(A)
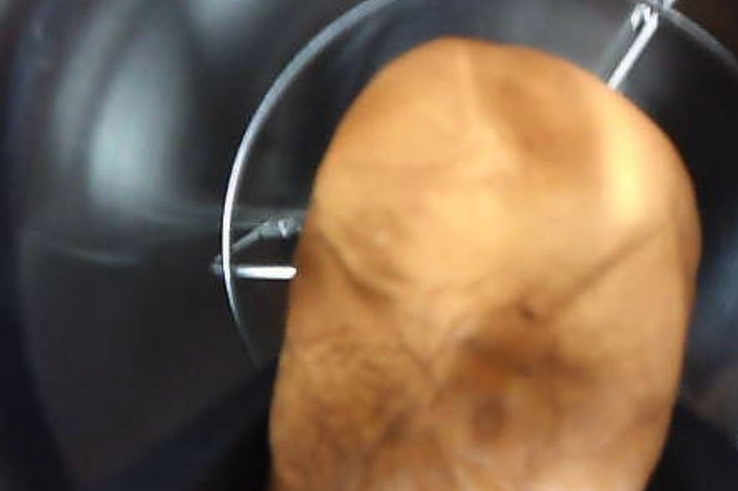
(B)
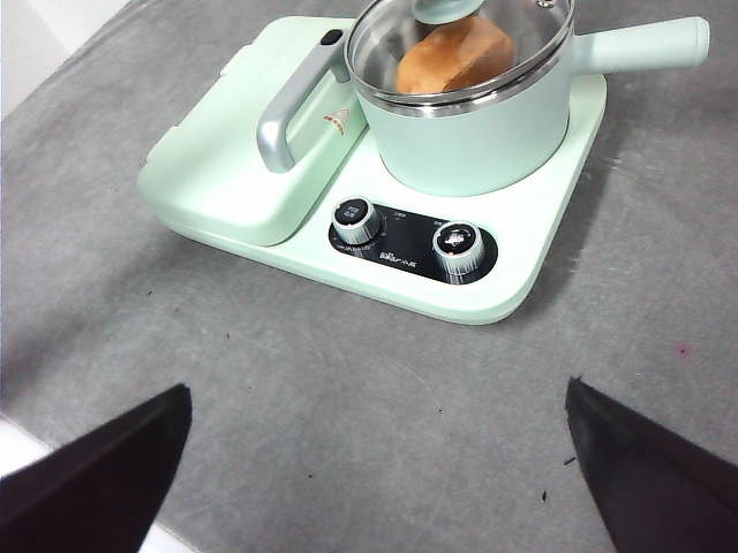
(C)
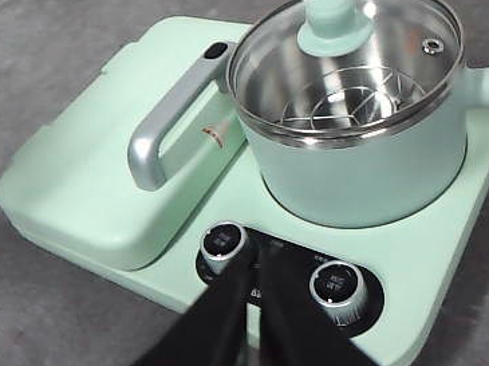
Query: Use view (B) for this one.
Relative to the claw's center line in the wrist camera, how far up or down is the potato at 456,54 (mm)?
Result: 83 millimetres up
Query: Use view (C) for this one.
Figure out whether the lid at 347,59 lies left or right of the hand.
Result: Right
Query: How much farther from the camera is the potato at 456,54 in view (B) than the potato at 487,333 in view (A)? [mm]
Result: 271 millimetres
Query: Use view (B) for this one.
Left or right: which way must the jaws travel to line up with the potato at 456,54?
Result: Right
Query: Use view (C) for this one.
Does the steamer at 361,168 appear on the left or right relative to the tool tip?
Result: Right
